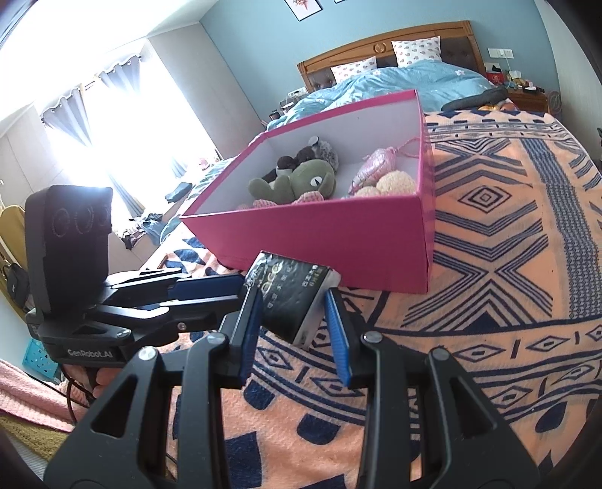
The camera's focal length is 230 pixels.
<question>How much farther off is pixel x=117, y=269 than pixel x=311, y=261, in inches? Just the number.</question>
<answer>57.9</answer>
<question>What depth does the camera see pixel x=455, y=284 at, in inches? Just the number.</question>
<answer>6.2</answer>
<question>Where along the depth axis is pixel x=125, y=230, counting from the camera, in inches? Just the number.</question>
<answer>72.3</answer>
<question>Which has the larger distance to the camera, pixel x=169, y=186 or pixel x=351, y=210?</question>
<answer>pixel x=169, y=186</answer>
